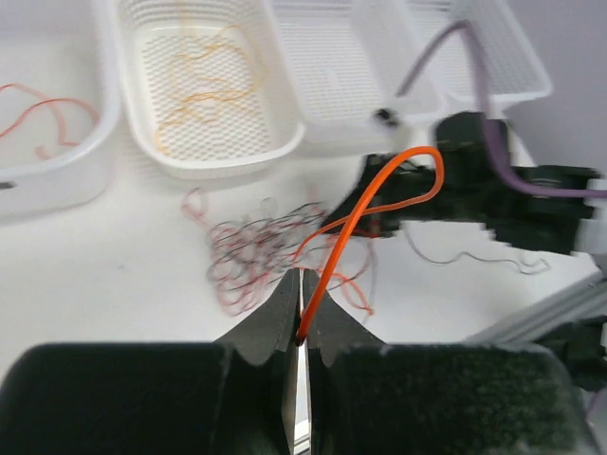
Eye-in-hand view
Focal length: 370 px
### Could you tell me how far apart point (459,258) and point (461,310) really are?
[a] 91 millimeters
[b] 61 millimeters
[a] 91 millimeters

### I want to know how far point (513,113) is from the camera.
[a] 844 millimeters
[b] 1381 millimeters
[c] 2258 millimeters
[d] 516 millimeters
[a] 844 millimeters

### Order point (468,36) and point (120,173) by distance to the camera: which is closest?
[a] point (120,173)
[b] point (468,36)
[a] point (120,173)

### Less than 400 millimeters between the lens and point (461,310)?
[a] No
[b] Yes
[a] No

### please estimate depth for point (408,98)
[a] 676 millimeters
[b] 1264 millimeters
[a] 676 millimeters

### How far off is point (371,77) from point (120,173)?
[a] 496 millimeters
[b] 352 millimeters
[c] 697 millimeters
[d] 981 millimeters
[a] 496 millimeters

### depth from camera for point (459,258)
[a] 1164 millimeters
[b] 2114 millimeters
[c] 640 millimeters
[c] 640 millimeters

